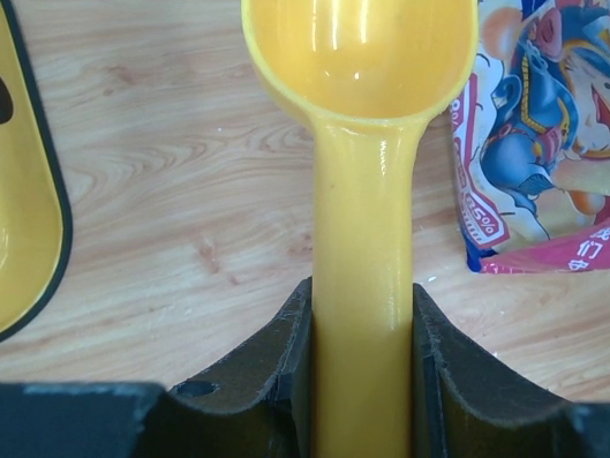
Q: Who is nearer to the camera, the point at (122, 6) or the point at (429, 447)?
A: The point at (429, 447).
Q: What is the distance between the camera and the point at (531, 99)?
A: 0.35 m.
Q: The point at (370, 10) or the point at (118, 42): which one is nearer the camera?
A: The point at (370, 10).
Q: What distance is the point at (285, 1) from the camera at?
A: 0.14 m.
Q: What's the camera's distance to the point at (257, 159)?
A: 0.47 m.
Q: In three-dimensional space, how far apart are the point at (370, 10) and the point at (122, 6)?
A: 0.40 m.
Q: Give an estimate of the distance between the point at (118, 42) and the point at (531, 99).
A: 0.36 m.
